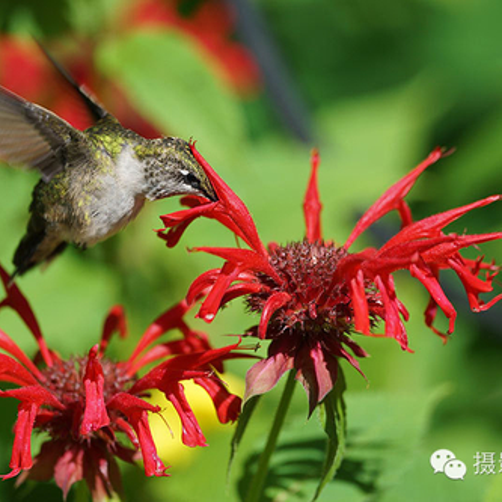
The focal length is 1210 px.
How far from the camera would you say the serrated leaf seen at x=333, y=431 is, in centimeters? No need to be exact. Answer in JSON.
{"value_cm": 24}
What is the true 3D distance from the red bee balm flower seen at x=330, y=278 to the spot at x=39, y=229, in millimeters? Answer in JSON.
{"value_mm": 82}
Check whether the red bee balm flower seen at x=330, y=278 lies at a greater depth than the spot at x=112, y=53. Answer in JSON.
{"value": false}
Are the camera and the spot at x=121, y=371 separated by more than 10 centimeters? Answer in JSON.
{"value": true}
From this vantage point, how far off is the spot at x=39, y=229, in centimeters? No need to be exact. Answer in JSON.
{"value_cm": 30}
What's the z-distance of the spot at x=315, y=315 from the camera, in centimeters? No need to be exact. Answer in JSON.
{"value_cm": 24}
